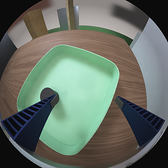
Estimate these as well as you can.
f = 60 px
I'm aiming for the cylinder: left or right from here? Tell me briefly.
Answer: Measured against the claw, the cylinder lies left.
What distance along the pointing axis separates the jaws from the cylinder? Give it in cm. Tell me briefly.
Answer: Along where the gripper points, the separation between its tips and the cylinder is 2.7cm.
